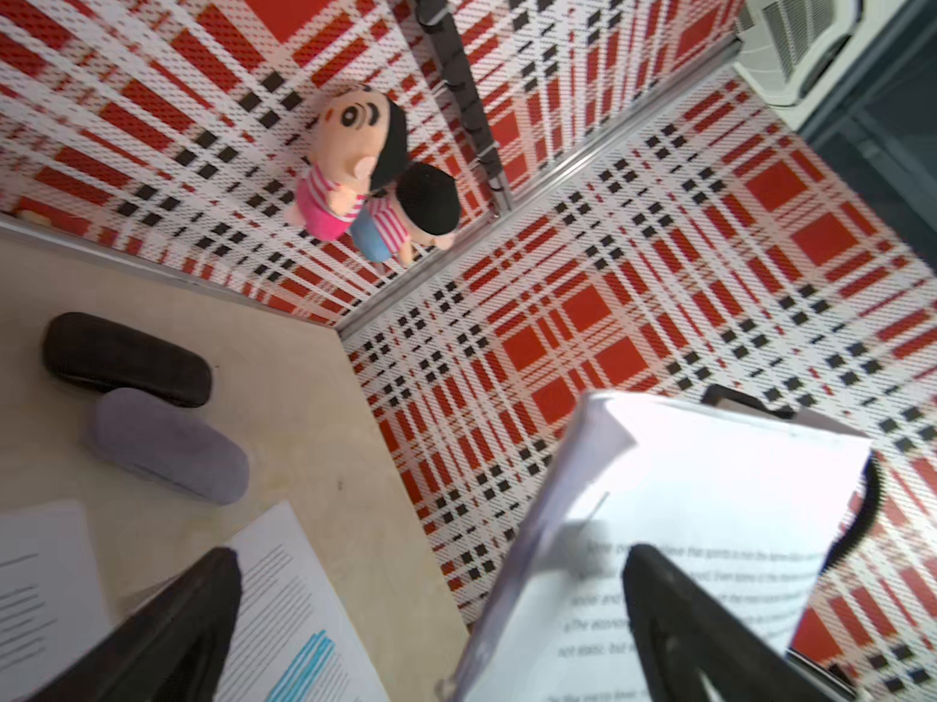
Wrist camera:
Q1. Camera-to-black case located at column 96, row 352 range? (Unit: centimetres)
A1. 36.5 cm.

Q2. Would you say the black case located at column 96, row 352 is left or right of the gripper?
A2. Left.

